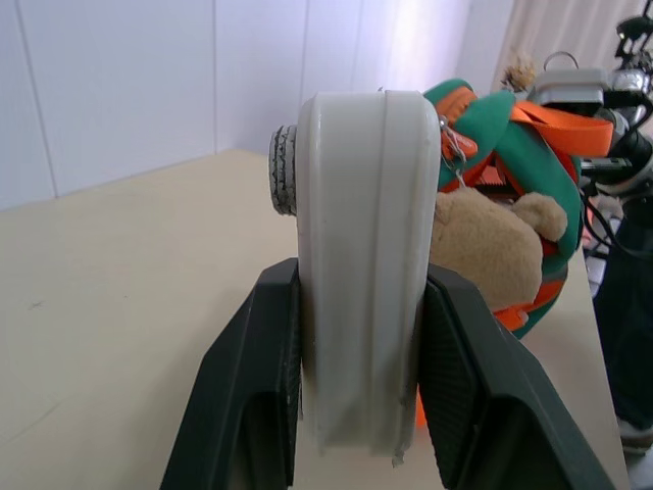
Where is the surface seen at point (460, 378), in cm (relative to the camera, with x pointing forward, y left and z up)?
(6.2, -2.1, -2.0)

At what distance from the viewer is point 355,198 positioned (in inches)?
2.82

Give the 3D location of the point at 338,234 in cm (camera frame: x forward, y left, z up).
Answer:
(7.3, -0.2, 0.2)

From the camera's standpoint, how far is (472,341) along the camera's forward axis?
62 mm

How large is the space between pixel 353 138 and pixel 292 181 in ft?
0.05

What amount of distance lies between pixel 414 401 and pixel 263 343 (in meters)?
0.04

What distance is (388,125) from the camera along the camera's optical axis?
7.1 centimetres

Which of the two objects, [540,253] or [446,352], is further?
[540,253]

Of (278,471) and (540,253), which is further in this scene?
(540,253)

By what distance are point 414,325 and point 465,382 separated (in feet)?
0.06

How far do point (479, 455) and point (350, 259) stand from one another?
3.8 cm

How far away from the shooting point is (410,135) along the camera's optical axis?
0.232 feet

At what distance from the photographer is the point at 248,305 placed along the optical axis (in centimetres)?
7.1

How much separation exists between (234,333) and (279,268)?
21mm

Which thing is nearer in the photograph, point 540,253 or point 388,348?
point 388,348

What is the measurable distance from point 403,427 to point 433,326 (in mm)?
26

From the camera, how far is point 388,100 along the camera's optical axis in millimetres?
73

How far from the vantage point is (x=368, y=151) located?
0.07 m

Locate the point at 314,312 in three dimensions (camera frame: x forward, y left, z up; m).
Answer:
(0.077, 0.002, -0.012)

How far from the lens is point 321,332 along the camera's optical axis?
7.7cm

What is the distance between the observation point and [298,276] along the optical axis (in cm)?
8.3
